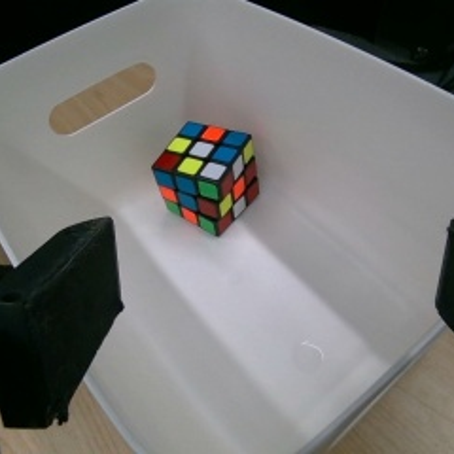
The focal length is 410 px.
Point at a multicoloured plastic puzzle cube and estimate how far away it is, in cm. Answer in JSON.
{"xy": [205, 165], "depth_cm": 29.3}
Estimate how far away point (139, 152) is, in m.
0.337
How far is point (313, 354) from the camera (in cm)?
26.4
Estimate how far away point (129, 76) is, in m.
0.488
